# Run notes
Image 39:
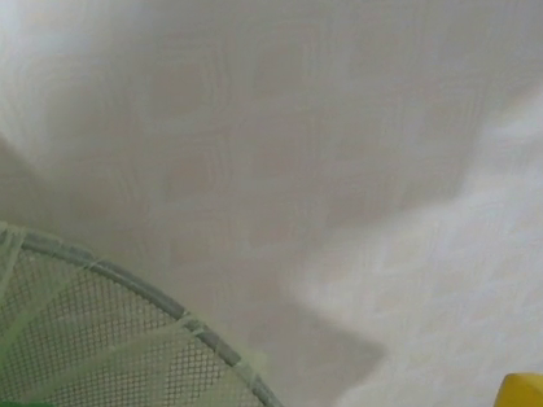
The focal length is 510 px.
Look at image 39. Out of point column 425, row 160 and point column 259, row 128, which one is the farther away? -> Of point column 425, row 160 and point column 259, row 128, the more distant from the viewpoint is point column 425, row 160.
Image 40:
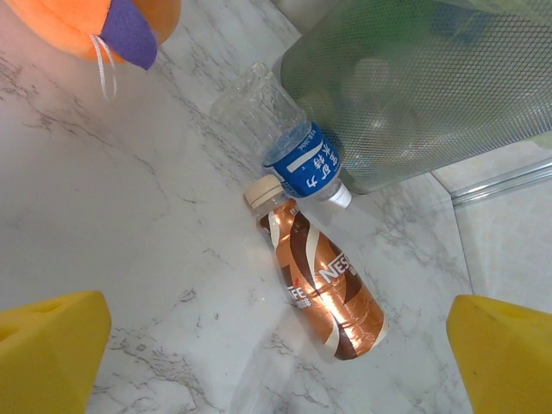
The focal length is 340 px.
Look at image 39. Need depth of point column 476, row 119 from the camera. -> Relative to the camera, point column 476, row 119 sits at a depth of 11.6 inches.
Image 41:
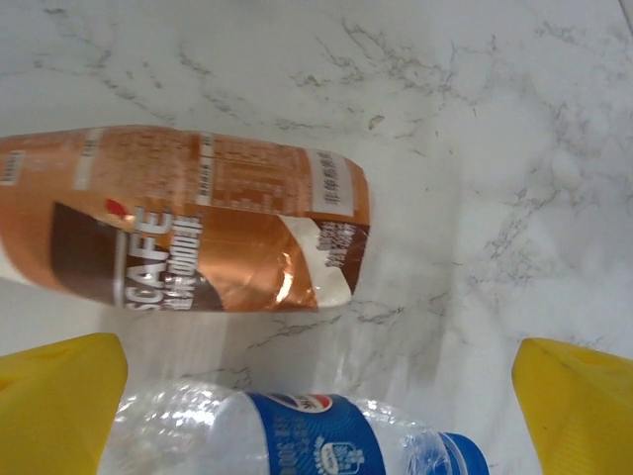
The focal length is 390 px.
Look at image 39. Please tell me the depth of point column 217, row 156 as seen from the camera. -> Seen from the camera, point column 217, row 156 lies at a depth of 10.1 inches.
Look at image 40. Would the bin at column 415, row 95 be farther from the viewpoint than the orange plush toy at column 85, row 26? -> yes
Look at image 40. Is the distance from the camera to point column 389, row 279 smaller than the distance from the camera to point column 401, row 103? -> no
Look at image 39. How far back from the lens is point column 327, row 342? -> The camera is separated from point column 327, row 342 by 15.0 inches.
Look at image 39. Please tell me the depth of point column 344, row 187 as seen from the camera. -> Seen from the camera, point column 344, row 187 lies at a depth of 11.6 inches.
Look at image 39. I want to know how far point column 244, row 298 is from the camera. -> The camera sees point column 244, row 298 at a depth of 12.8 inches.
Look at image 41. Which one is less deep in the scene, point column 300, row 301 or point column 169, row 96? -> Comparing point column 300, row 301 with point column 169, row 96, the nearer to the camera is point column 300, row 301.
